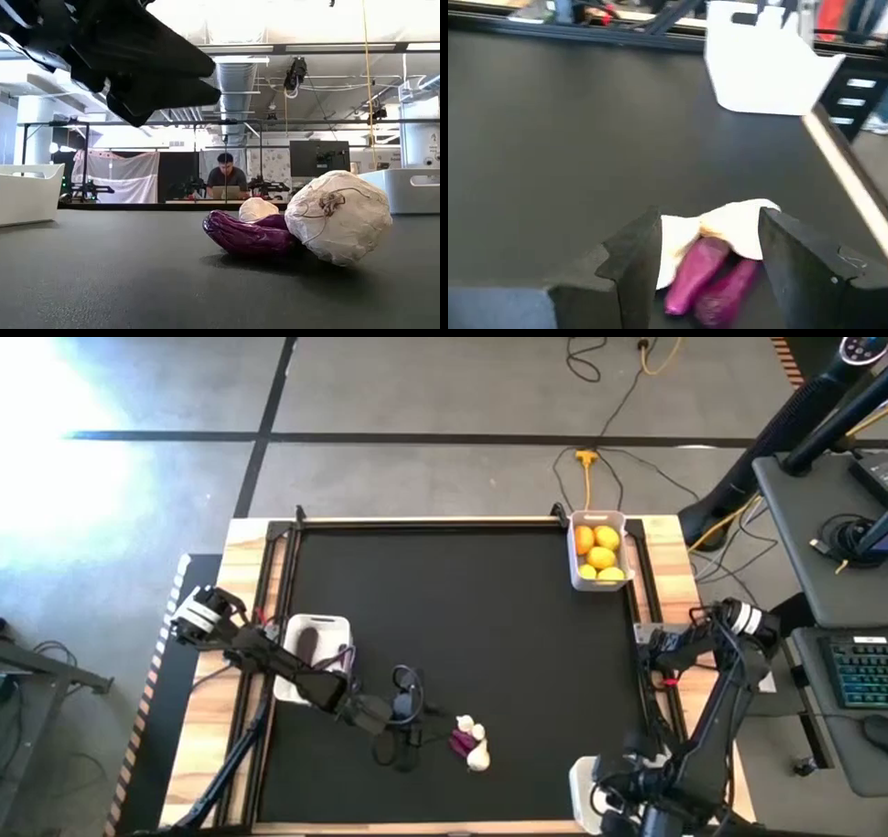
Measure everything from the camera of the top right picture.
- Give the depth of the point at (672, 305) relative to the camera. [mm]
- 175 millimetres.
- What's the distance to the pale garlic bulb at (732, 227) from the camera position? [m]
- About 0.199 metres.
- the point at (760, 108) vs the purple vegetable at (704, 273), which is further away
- Farther: the point at (760, 108)
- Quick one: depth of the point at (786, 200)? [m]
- Roughly 0.270 metres from the viewpoint.
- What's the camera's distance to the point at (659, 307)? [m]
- I'd estimate 0.190 metres.
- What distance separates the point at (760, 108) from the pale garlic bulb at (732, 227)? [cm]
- ~22.0 centimetres
